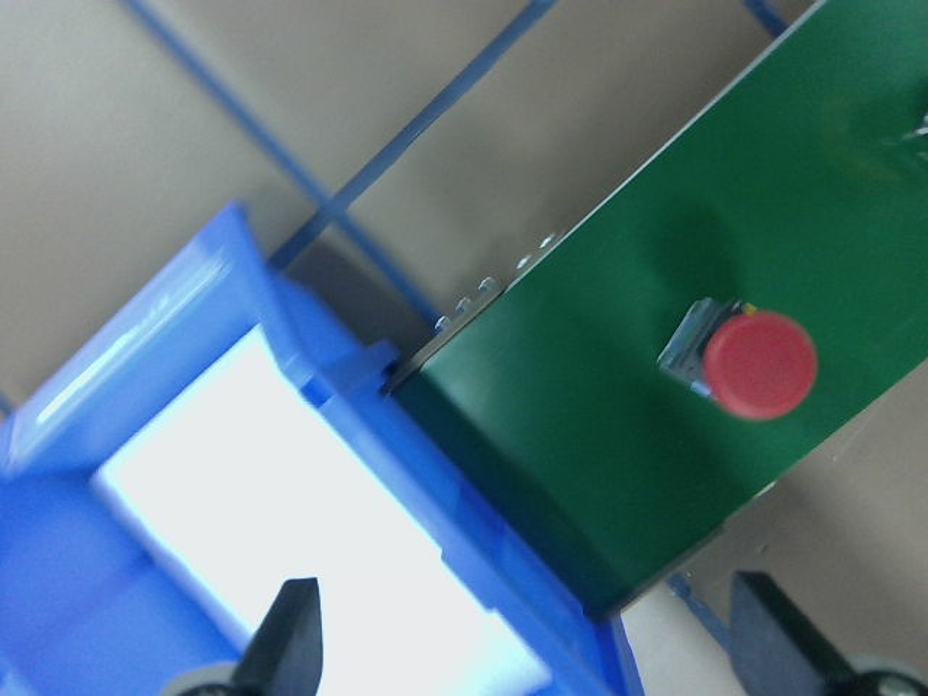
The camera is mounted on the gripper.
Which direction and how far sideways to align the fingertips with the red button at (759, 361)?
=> Roughly 8.9 cm to the right.
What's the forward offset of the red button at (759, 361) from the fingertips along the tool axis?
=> 8.2 cm in the pointing direction.
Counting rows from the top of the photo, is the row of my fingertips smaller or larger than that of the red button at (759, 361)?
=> The row number is larger for the fingertips.
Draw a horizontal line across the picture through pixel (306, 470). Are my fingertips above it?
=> No.
